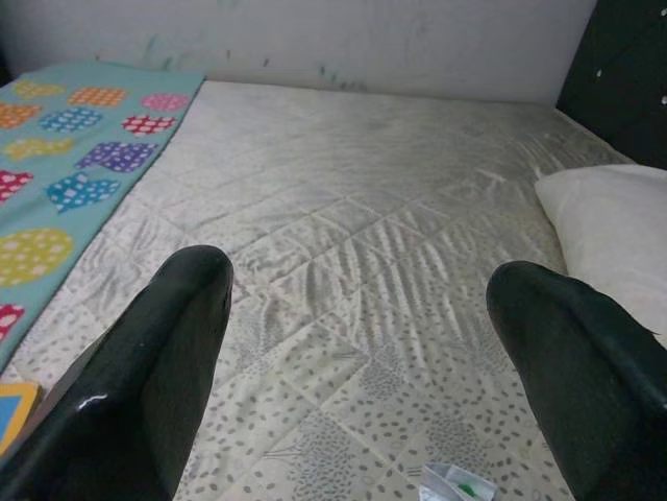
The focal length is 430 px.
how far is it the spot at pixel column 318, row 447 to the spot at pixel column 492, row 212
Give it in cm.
Approx. 64.0 cm.

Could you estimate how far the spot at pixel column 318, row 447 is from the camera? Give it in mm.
Approx. 459 mm.

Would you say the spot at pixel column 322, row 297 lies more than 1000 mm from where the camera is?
Nope.

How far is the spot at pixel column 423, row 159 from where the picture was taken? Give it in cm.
Approx. 108.5 cm.

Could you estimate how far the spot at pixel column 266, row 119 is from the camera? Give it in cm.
Approx. 119.8 cm.

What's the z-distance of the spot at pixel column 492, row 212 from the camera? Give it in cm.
Approx. 90.5 cm.

